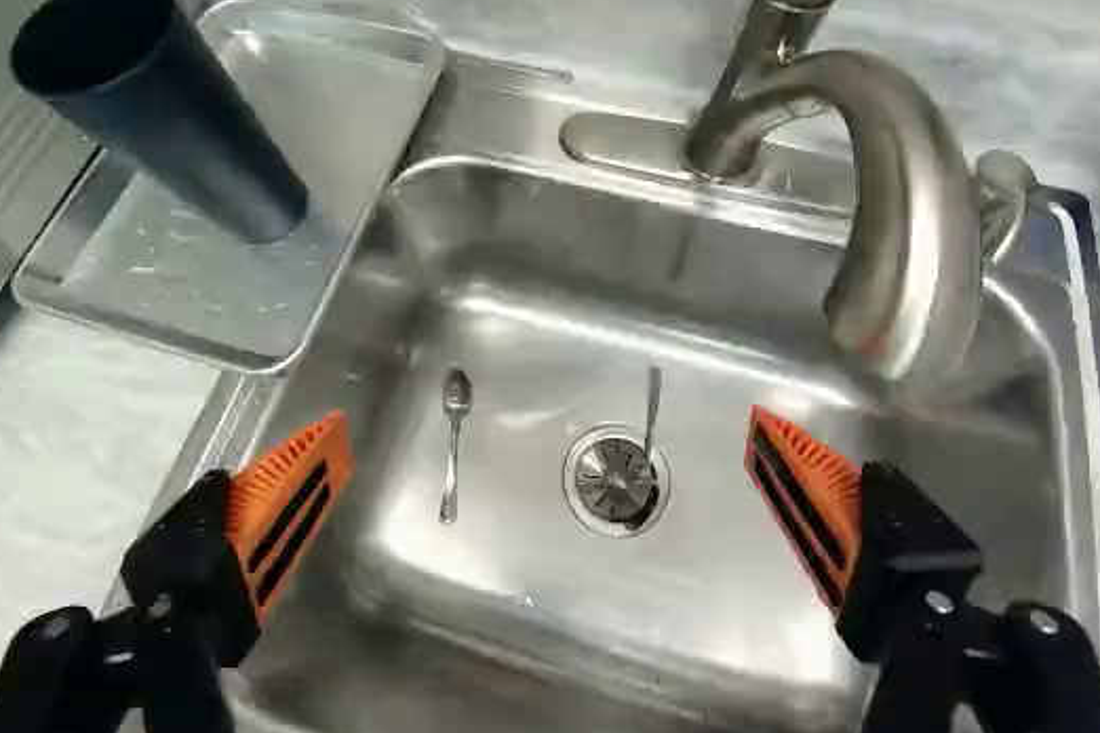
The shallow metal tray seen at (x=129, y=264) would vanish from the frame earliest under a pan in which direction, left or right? Right
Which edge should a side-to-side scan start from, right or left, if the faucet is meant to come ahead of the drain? Right
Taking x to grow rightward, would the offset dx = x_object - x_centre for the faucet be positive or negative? Positive
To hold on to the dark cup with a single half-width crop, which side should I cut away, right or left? Right
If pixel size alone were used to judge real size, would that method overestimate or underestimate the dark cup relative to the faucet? Underestimate
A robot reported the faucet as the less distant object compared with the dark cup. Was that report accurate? Yes
